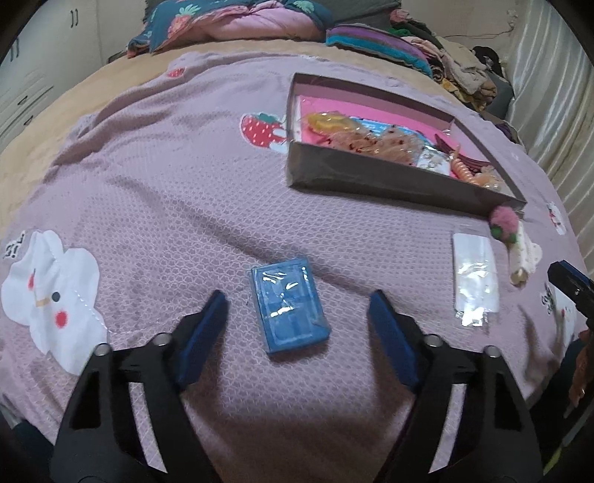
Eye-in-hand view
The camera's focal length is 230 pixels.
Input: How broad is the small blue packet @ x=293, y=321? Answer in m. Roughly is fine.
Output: 0.03 metres
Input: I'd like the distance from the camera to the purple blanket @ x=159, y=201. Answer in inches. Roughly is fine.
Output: 6 inches
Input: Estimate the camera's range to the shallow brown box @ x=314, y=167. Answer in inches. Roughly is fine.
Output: 6 inches
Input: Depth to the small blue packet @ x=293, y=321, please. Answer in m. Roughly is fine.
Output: 0.10 metres
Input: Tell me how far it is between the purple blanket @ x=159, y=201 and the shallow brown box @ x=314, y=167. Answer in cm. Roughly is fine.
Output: 12 centimetres
